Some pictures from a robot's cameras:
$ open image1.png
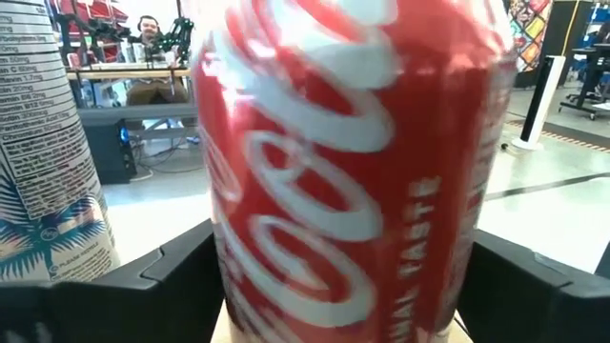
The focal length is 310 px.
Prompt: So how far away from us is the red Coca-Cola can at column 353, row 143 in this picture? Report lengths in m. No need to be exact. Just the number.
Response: 0.04

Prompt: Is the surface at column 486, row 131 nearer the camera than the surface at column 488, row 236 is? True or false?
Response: true

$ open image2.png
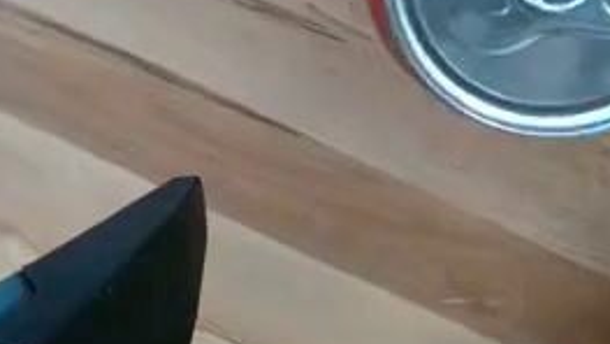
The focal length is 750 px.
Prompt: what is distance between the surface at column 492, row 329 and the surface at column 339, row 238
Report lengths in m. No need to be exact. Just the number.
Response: 0.07

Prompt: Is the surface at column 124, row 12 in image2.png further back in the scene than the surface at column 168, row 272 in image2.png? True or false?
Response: true

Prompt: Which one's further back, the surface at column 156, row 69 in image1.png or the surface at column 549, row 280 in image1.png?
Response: surface at column 156, row 69 in image1.png

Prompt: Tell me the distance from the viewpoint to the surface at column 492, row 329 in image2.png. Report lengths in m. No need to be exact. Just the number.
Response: 0.29

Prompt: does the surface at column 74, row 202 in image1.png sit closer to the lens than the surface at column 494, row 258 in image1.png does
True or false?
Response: false

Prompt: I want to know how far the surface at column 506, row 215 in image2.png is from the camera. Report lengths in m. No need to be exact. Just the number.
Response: 0.27

